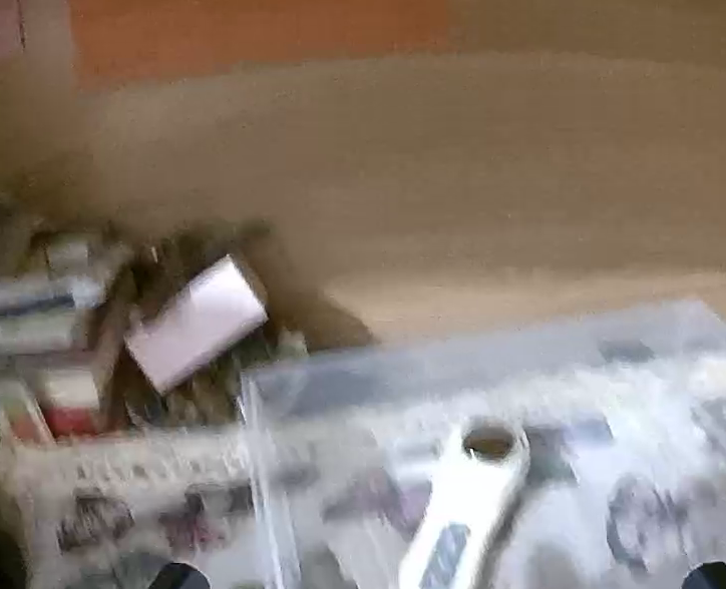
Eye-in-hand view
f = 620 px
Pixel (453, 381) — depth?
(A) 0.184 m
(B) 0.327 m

B

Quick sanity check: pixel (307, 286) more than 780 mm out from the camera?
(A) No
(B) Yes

A

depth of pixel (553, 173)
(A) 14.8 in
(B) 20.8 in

A

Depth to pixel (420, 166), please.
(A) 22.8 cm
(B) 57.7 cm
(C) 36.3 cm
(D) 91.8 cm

C

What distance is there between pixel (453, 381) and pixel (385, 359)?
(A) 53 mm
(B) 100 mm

A

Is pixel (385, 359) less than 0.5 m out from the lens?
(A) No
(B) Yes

B

